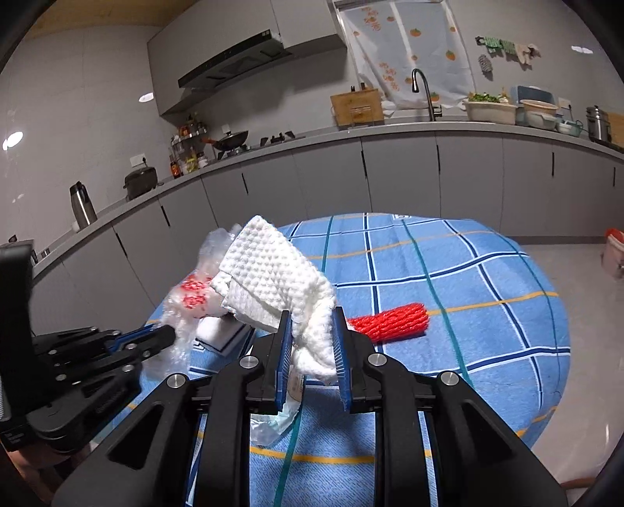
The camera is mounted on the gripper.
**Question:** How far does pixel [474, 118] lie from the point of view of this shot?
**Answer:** Roughly 101 centimeters from the viewpoint.

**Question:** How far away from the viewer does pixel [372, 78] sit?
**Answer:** Close to 141 centimeters.

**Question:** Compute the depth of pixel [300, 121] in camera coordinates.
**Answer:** It's 178 centimeters away.

